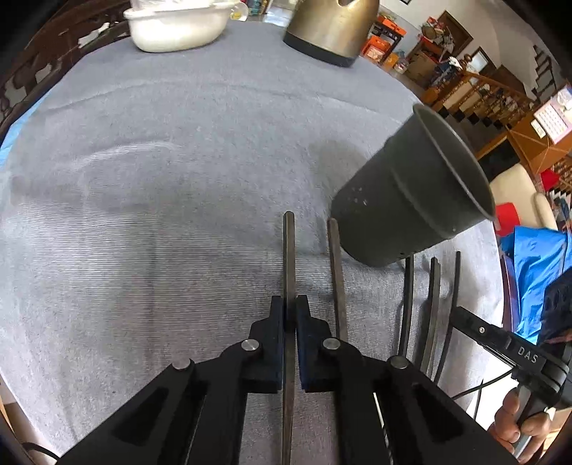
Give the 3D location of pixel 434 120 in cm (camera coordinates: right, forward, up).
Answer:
(8.6, 9.0, 7.3)

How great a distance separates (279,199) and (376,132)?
16.7cm

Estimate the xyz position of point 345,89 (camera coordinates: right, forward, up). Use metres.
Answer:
(0.083, 0.239, 0.216)

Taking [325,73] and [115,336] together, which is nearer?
[115,336]

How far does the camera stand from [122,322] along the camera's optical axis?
8.3cm

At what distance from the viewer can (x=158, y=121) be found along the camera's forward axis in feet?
0.42

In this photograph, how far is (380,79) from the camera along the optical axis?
319mm

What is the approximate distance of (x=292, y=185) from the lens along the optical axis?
147mm

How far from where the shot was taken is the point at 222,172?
132 mm

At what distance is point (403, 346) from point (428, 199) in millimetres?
111

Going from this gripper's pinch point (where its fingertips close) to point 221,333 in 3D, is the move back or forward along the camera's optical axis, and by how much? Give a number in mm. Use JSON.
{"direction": "back", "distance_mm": 30}

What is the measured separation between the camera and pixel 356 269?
14.2 centimetres

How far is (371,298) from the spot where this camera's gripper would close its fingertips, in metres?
0.06

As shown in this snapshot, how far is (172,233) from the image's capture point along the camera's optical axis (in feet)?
0.36

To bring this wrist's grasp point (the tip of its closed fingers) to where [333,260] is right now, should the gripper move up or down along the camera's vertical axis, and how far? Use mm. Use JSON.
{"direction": "up", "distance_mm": 26}

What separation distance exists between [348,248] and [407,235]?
0.149 feet

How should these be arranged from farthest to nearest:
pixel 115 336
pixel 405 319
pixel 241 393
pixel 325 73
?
pixel 325 73, pixel 405 319, pixel 115 336, pixel 241 393

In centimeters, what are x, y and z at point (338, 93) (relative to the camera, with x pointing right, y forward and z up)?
(6.7, 22.6, 19.3)

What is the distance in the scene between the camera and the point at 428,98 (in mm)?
1761

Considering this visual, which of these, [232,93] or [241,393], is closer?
[241,393]

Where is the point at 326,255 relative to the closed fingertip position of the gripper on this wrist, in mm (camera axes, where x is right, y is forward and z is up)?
(26, 7, 28)

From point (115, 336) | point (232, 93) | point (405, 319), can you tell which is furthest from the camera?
point (232, 93)

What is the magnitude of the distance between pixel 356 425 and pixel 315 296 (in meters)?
0.09

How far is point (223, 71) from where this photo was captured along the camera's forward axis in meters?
0.17

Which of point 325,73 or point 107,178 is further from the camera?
point 325,73

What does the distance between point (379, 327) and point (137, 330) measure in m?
0.15

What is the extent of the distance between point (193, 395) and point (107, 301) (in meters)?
0.07
